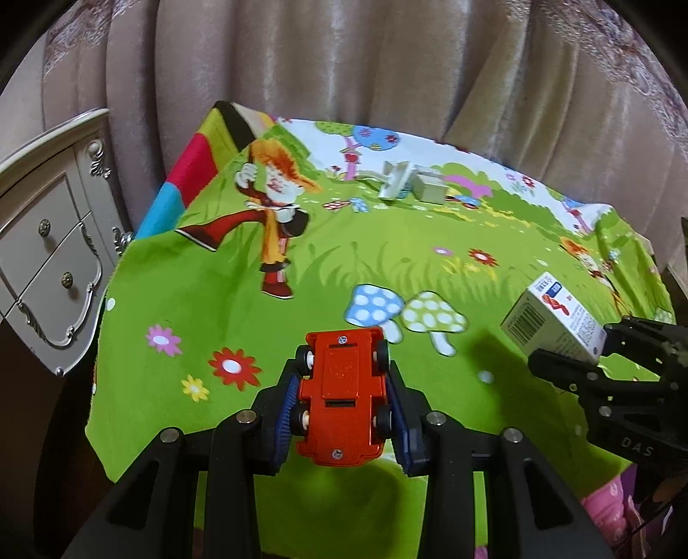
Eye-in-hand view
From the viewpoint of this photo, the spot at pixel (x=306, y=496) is 11.1 cm away.
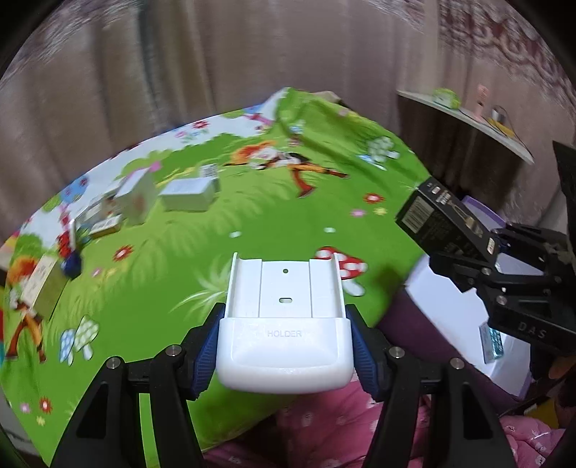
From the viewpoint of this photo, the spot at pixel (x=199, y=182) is 31.3 cm away.
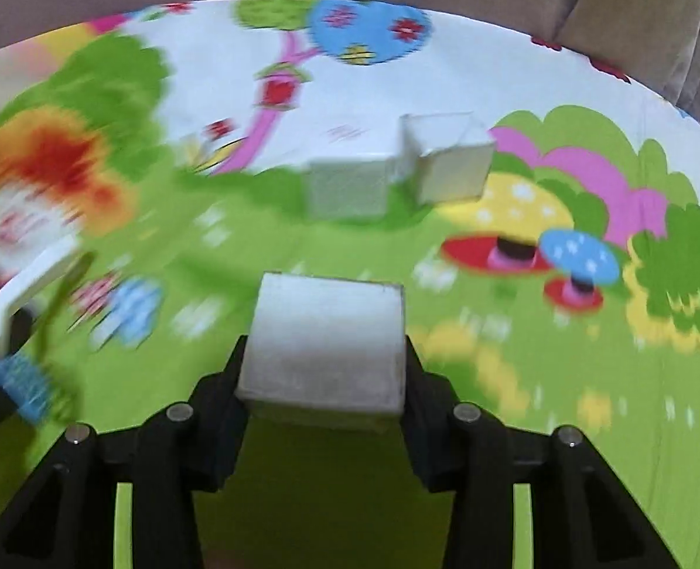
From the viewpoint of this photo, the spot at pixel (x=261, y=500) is 10.9 cm away.
